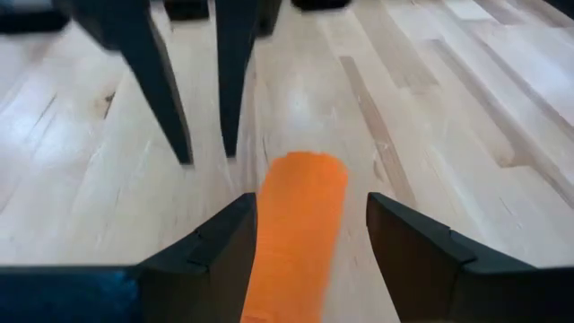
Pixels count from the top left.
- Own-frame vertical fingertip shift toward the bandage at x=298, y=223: down
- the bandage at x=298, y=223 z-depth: 16 cm
